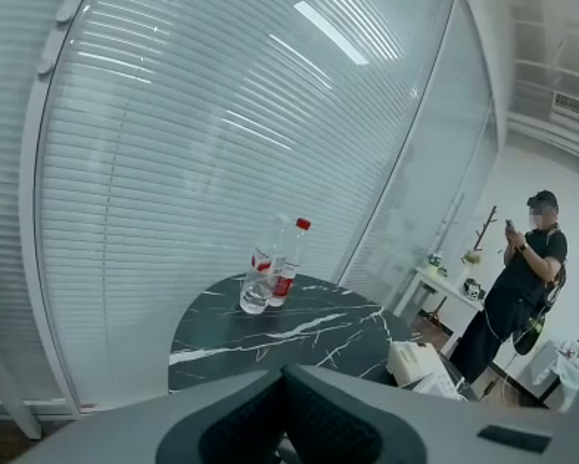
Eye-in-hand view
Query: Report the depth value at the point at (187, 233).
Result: 21.3 inches
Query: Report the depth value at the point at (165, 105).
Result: 15.7 inches
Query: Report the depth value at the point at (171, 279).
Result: 22.0 inches
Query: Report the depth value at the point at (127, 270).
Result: 18.8 inches
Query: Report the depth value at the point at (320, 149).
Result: 26.3 inches
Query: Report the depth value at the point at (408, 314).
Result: 84.3 inches
